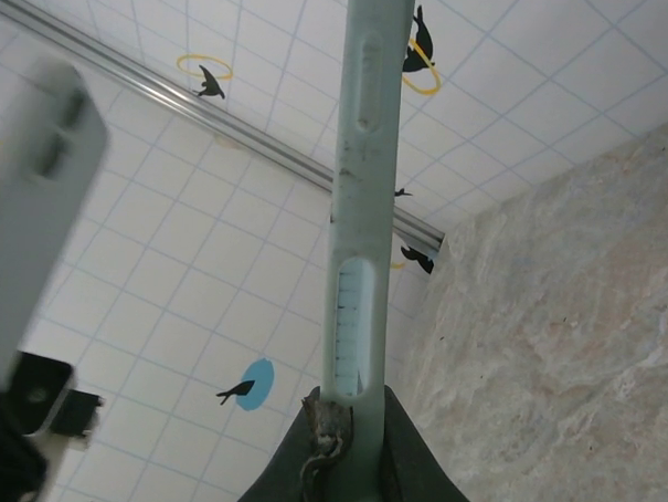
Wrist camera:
Does the spot at pixel (x=274, y=116) or the spot at pixel (x=370, y=484) sit farther from the camera?
=> I'd go with the spot at pixel (x=274, y=116).
Does the spot at pixel (x=614, y=94) or the spot at pixel (x=184, y=471) sit farther from the camera?
=> I'd go with the spot at pixel (x=184, y=471).
Does the spot at pixel (x=623, y=309) or the spot at pixel (x=113, y=331) sit farther from the camera?
=> I'd go with the spot at pixel (x=113, y=331).
Give an estimate of the distance between the spot at pixel (x=113, y=331) and the spot at pixel (x=623, y=309). I need it in m.
=> approx 0.658m
At what distance from the camera does the spot at pixel (x=441, y=152) appear in m?
=> That's 0.621m.
What distance is there between the spot at pixel (x=441, y=152) and the spot at pixel (x=274, y=116) in m?
=> approx 0.279m
